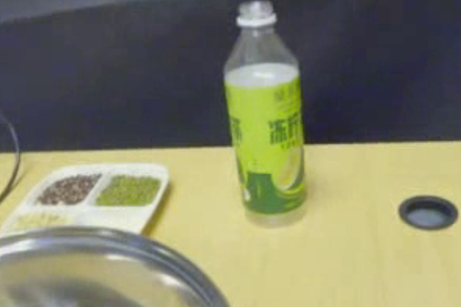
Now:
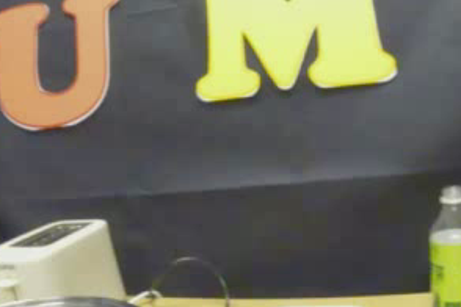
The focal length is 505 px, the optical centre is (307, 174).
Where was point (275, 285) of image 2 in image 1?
[83, 133]
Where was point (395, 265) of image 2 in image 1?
hidden
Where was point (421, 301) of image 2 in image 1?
[233, 161]
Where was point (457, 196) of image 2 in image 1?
[260, 16]
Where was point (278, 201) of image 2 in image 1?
[92, 34]
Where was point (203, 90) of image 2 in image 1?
out of view
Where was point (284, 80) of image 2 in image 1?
out of view
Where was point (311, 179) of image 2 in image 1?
[129, 5]
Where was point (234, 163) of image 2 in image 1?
out of view
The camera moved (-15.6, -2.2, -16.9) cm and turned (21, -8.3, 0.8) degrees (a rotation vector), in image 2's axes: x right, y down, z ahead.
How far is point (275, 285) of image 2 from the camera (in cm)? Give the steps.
Match in image 1: (83, 133)
Lens distortion: too large to triangulate
Depth: about 90.9 cm
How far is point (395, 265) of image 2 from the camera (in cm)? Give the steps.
Match in image 1: hidden, so can't triangulate
Depth: about 87.4 cm
